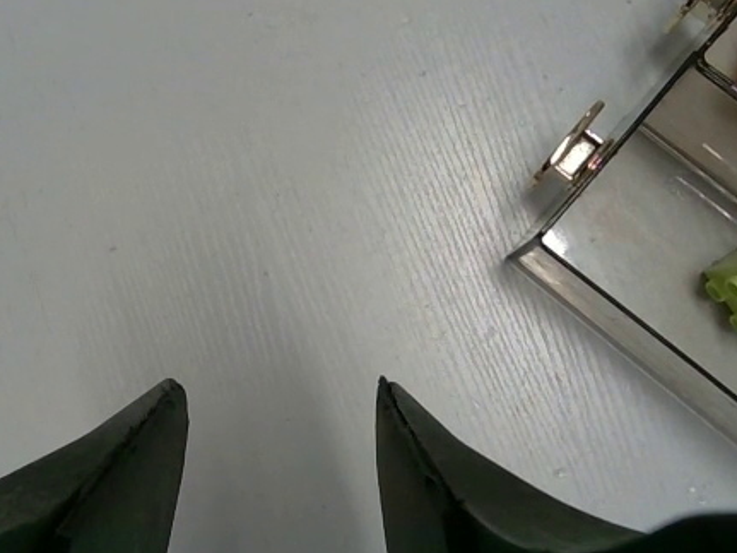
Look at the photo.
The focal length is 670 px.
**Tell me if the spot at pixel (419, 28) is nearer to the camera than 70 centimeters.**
Yes.

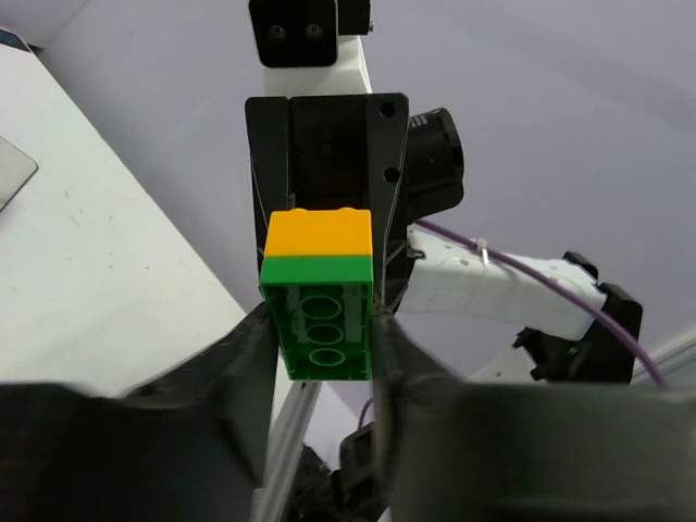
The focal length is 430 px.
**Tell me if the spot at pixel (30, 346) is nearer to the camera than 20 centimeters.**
No.

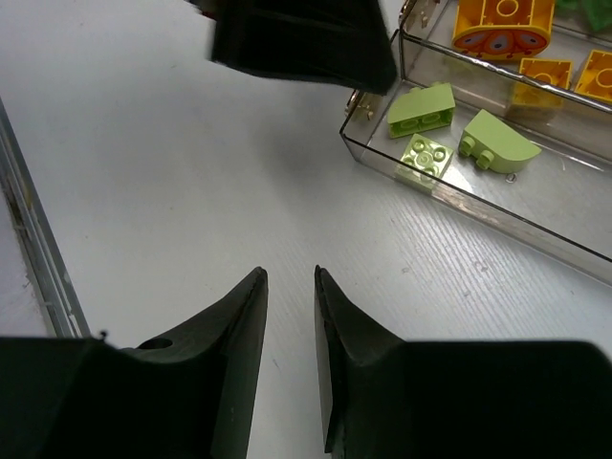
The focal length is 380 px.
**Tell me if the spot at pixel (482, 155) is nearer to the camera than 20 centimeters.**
No.

